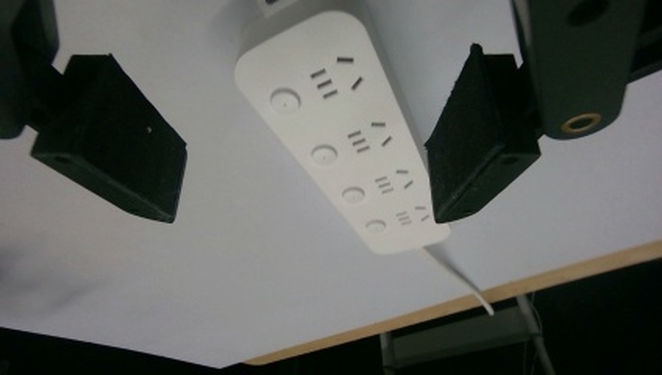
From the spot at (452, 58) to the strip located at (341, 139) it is 7.6 centimeters.
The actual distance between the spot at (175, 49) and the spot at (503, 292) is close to 46.5 centimeters.
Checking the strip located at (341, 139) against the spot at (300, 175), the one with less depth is the strip located at (341, 139).
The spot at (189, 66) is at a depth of 19.1 centimeters.
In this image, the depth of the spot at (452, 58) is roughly 18.8 centimeters.
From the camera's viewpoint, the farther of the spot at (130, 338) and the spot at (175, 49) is the spot at (130, 338).
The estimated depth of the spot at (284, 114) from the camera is 18.2 centimeters.
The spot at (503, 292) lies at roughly 44.9 centimeters from the camera.
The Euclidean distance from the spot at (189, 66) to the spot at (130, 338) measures 56.3 centimeters.
